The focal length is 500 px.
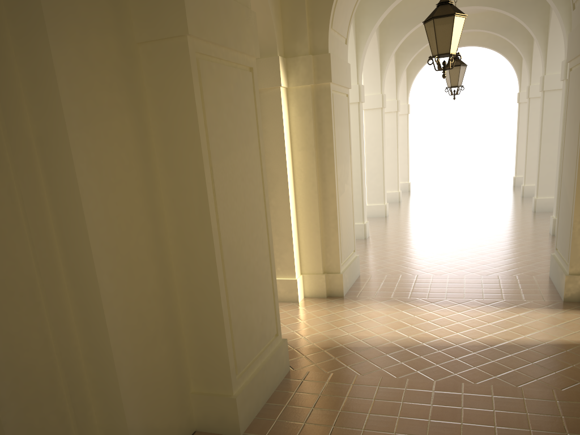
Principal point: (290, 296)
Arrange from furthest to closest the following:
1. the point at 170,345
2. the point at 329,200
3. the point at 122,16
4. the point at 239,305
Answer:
the point at 329,200, the point at 239,305, the point at 170,345, the point at 122,16

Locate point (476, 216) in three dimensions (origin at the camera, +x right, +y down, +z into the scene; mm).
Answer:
(5973, -2578, 15875)

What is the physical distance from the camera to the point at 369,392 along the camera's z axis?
5.50m

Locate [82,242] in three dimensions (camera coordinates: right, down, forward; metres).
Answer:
(-1.49, -0.39, 3.58)

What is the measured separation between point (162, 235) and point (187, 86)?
1.26 m

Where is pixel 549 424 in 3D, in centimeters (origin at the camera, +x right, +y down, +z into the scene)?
(242, 120, 464)

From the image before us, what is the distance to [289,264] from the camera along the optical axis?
8670mm

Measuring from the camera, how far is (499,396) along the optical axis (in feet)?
17.0

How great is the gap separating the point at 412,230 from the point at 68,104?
1224cm

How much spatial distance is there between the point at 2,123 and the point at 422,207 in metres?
17.0

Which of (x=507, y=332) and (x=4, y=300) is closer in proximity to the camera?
(x=4, y=300)

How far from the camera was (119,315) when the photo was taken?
387 cm

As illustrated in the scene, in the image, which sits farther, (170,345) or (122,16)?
(170,345)

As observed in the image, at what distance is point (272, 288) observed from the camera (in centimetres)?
577

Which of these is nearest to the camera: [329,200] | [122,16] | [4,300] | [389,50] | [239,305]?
[4,300]

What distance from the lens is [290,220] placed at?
842 cm

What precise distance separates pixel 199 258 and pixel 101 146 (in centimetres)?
126

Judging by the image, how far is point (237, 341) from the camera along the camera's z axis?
4.85 m

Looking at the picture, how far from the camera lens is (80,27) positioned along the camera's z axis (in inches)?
135

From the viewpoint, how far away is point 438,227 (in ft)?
47.7

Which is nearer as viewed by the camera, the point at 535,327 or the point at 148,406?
the point at 148,406

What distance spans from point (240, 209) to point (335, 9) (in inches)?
189

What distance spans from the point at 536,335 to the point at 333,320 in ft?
9.32
